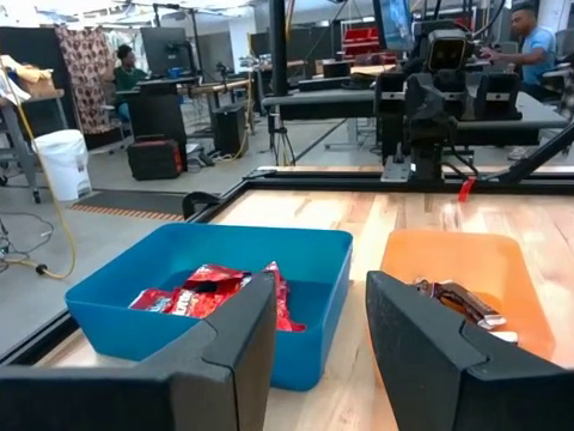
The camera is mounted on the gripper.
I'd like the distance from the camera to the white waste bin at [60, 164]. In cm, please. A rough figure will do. Close to 383 cm.
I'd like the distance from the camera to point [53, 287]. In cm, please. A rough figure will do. Close to 233 cm.
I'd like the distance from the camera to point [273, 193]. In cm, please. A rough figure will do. Close to 80 cm.
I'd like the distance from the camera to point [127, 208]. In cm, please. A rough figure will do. Close to 357 cm.
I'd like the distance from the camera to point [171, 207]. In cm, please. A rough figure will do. Close to 349 cm.
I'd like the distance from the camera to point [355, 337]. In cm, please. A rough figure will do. Close to 38 cm.
